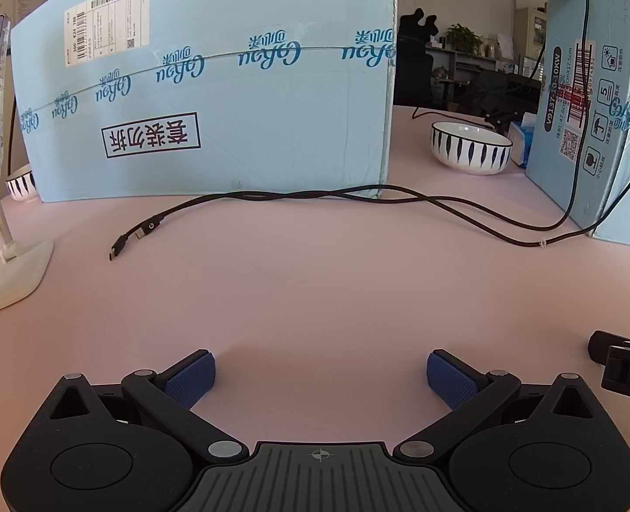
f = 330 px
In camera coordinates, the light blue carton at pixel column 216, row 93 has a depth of 25.5 centimeters.
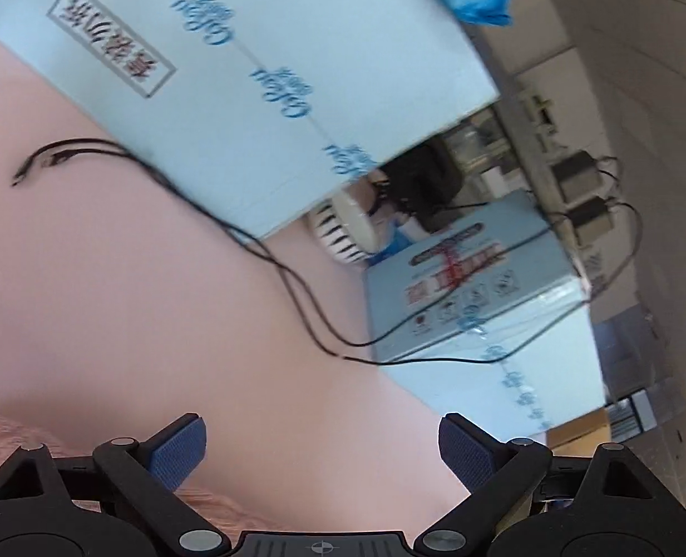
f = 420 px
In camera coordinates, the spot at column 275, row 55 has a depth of 27.7 centimeters.
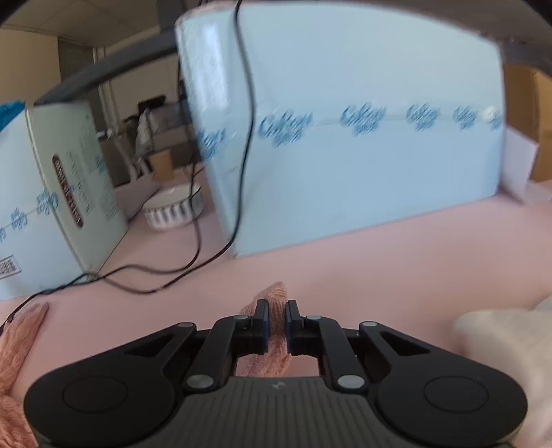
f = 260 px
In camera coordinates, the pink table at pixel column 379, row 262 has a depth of 25.5 centimeters.
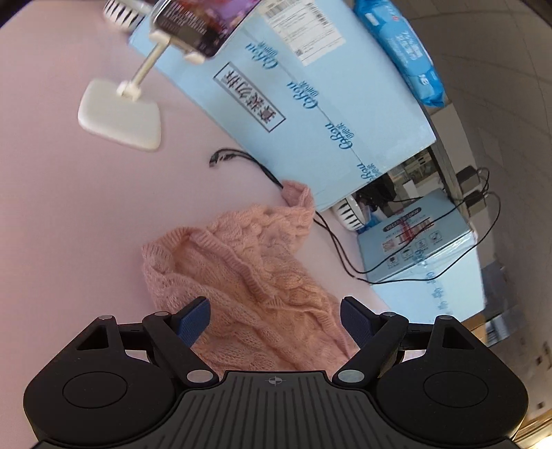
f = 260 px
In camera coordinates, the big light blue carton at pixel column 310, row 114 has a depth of 35.1 centimeters.
